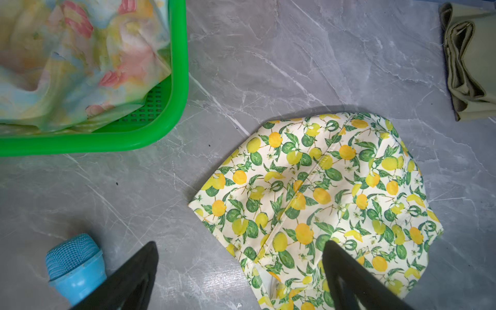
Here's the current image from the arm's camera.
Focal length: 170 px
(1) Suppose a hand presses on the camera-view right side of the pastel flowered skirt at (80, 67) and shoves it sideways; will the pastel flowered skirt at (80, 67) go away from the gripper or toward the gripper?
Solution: away from the gripper
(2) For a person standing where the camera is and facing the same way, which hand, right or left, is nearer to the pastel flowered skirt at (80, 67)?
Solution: left
